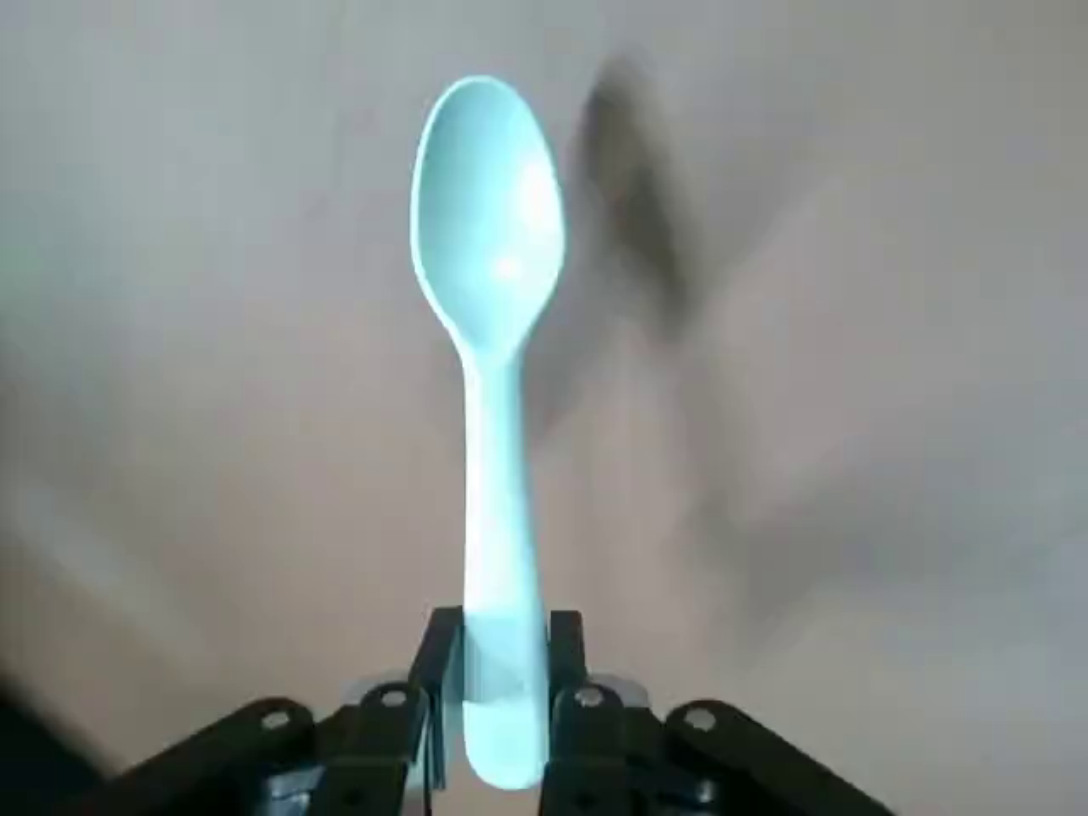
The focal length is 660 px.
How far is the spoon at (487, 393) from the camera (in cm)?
13.6
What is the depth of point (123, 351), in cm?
27.3
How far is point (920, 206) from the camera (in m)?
0.134
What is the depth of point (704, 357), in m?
0.167
